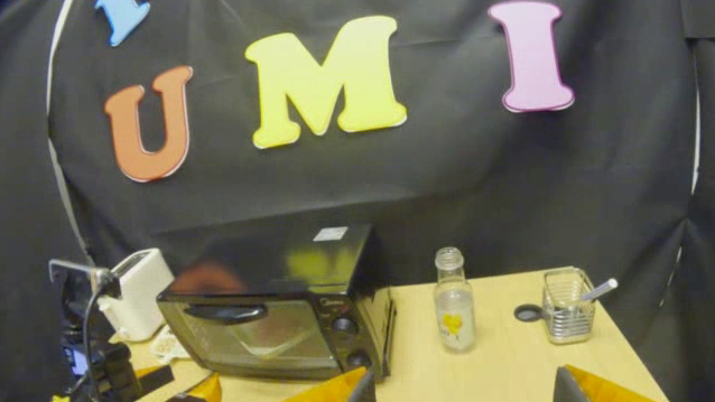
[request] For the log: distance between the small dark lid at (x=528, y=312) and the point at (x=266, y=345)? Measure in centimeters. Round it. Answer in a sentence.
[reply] The small dark lid at (x=528, y=312) and the point at (x=266, y=345) sit about 42 centimeters from each other.
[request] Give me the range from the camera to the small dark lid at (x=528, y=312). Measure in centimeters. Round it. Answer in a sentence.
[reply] Measured from the camera, the small dark lid at (x=528, y=312) is 54 centimeters away.
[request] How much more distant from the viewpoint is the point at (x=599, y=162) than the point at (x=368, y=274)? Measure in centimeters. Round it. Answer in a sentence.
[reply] The difference in camera distance, the point at (x=599, y=162) minus the point at (x=368, y=274), is 14 centimeters.
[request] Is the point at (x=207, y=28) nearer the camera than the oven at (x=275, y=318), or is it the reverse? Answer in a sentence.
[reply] Between the point at (x=207, y=28) and the oven at (x=275, y=318), the one closer to the camera is the oven at (x=275, y=318).
